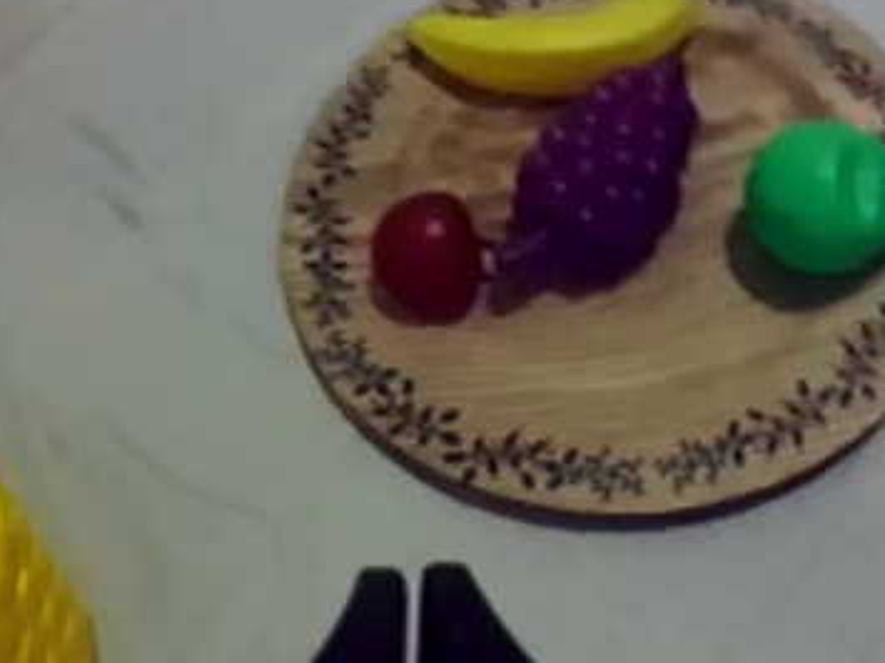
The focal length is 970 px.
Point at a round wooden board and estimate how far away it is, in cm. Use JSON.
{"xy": [639, 402], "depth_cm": 38.8}
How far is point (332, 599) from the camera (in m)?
0.40
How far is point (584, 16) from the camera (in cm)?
44.7
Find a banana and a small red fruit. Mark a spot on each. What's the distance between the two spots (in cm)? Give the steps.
Banana: pixel (547, 53), depth ≈ 44.4 cm
Small red fruit: pixel (425, 245), depth ≈ 40.4 cm
Offset across the image ≈ 12.1 cm
Depth offset = 44.4 - 40.4 = 4.0 cm
Total distance = sqrt(offset across the image^2 + depth offset^2) = sqrt(12.1^2 + 4.0^2) = 12.7 cm
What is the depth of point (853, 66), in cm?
42.9
